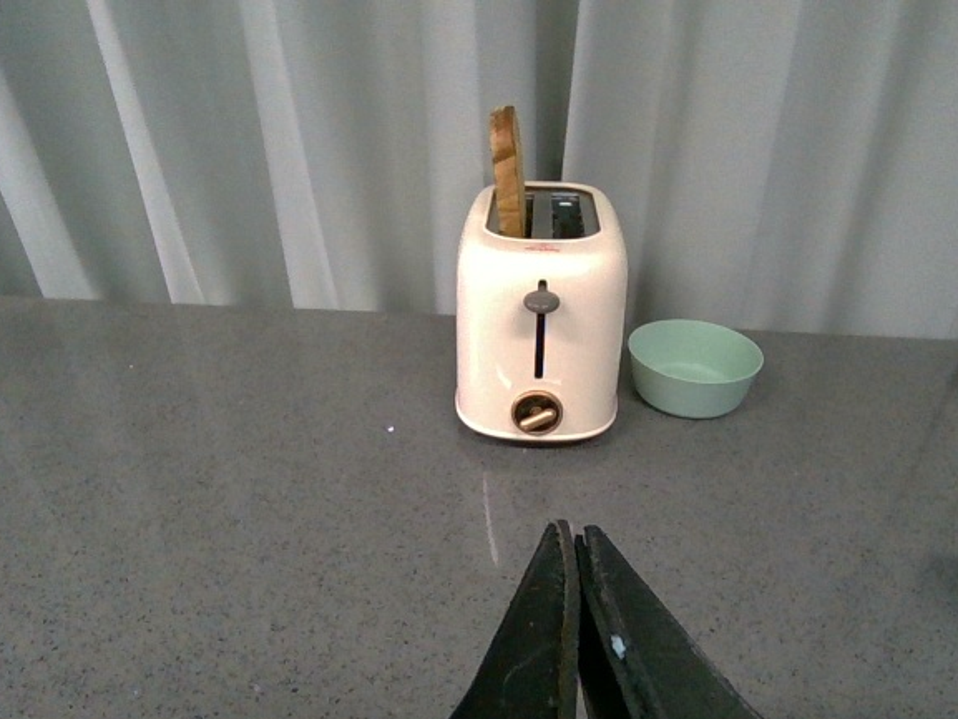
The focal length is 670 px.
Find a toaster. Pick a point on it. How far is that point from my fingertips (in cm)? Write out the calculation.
Where the fingertips would meet: at (567, 547), depth: about 10.2 cm
Toaster: at (540, 294), depth: about 44.4 cm
Forward = object depth - fingertip depth = 44.4 - 10.2 = 34.2 cm
Right of the fingertips: about 1.2 cm
Down from the fingertips: about -9.7 cm
Straight-line distance = sqrt(forward^2 + right^2 + down^2) = sqrt(34.2^2 + 1.2^2 + (-9.7)^2) = 35.6 cm
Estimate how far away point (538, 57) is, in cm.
61.5
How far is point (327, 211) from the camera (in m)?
0.69
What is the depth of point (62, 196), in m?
0.72
